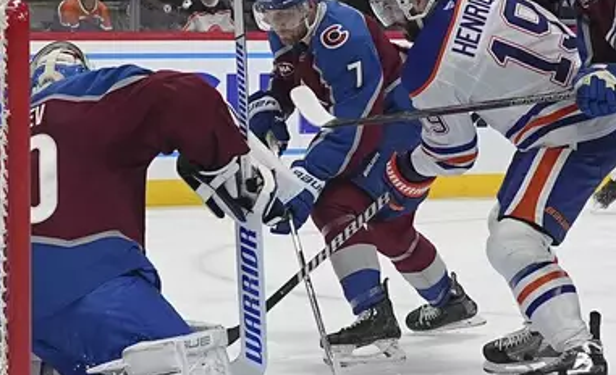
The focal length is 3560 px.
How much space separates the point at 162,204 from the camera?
14764 mm

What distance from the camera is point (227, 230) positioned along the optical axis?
13137 mm

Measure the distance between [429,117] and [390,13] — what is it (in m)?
0.23

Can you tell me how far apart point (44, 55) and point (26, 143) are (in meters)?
1.72

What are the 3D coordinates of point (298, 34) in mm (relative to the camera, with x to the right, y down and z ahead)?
(-22, -346, 8053)

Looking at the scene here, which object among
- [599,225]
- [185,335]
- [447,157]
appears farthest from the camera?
[599,225]

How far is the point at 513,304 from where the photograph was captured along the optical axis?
9.64 metres

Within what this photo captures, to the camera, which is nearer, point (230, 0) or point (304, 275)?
point (304, 275)

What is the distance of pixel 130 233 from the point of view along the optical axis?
651cm

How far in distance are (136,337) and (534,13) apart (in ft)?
4.28

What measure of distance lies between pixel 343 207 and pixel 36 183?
214 cm

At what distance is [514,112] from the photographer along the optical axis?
7.27 m

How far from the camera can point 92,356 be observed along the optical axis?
20.9ft

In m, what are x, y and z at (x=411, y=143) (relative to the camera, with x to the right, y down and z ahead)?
(0.25, -0.11, 8.65)

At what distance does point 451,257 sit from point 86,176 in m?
5.38

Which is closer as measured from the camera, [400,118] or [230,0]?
[400,118]

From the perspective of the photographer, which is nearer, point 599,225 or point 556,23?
point 556,23

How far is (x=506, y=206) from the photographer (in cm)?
706

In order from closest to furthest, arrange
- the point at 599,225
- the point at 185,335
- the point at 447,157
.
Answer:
the point at 185,335 < the point at 447,157 < the point at 599,225

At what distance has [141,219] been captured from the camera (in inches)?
261

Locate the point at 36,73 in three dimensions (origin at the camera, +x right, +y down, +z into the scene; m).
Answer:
(-0.51, -0.22, 6.73)

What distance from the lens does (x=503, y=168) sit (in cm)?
1543

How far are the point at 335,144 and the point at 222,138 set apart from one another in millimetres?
1692
